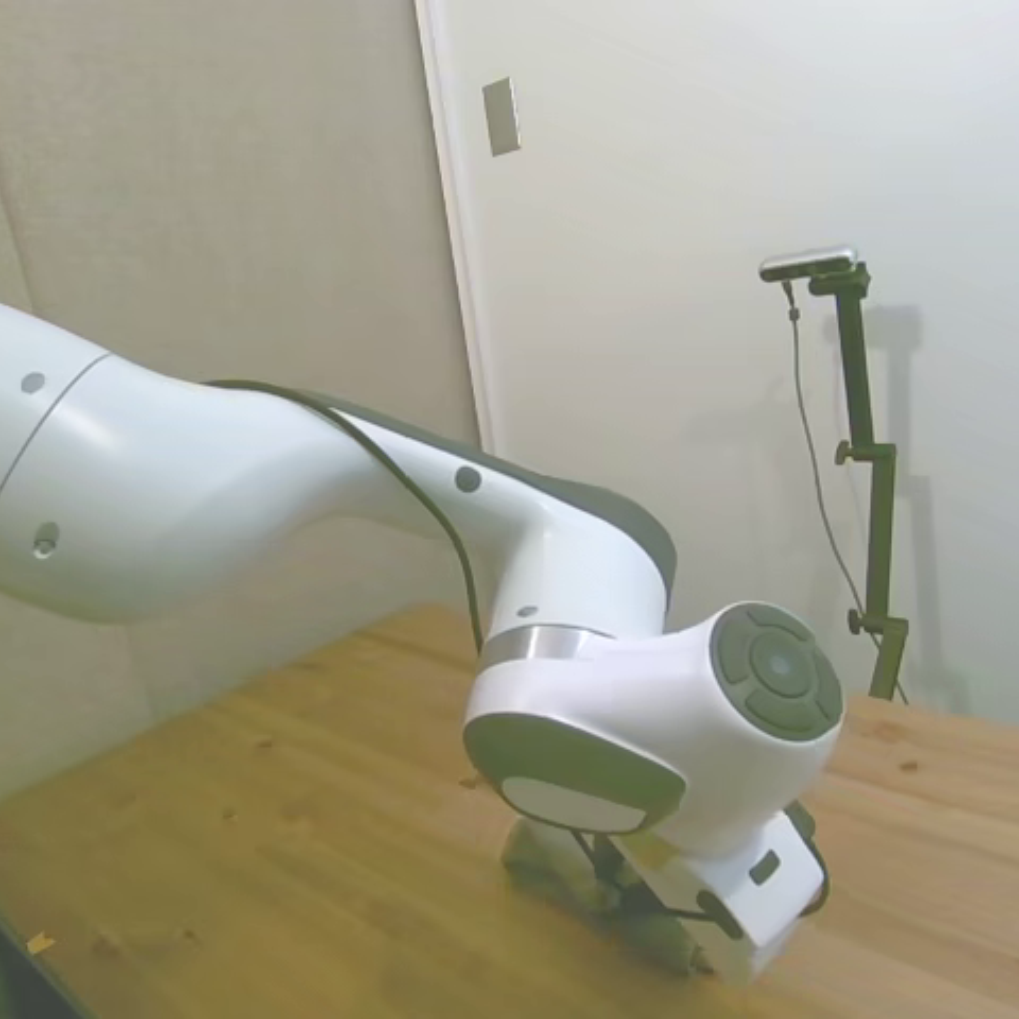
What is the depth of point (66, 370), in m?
0.320
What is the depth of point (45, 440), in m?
0.311
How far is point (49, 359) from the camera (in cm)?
31.9
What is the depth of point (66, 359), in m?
0.324
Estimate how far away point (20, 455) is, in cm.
30.2
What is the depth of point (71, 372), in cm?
32.1
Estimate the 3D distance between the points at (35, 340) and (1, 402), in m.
0.033
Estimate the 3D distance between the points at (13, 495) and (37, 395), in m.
0.038
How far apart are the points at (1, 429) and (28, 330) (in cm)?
4.9
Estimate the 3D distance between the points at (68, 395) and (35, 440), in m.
0.022
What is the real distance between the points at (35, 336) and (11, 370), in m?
0.022
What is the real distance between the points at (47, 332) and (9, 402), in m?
0.043
